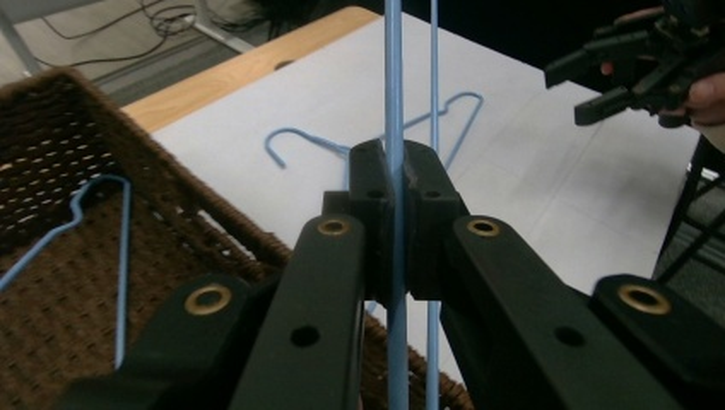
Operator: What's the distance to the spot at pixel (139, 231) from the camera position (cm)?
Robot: 33.1 centimetres
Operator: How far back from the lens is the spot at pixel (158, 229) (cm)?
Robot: 33.4 centimetres
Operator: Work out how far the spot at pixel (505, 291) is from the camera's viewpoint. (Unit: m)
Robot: 0.061 metres
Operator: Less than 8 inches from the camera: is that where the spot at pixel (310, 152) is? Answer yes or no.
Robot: No
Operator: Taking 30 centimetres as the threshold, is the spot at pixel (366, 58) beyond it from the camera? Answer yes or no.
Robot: Yes
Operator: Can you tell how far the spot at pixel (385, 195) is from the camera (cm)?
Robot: 9.0 centimetres
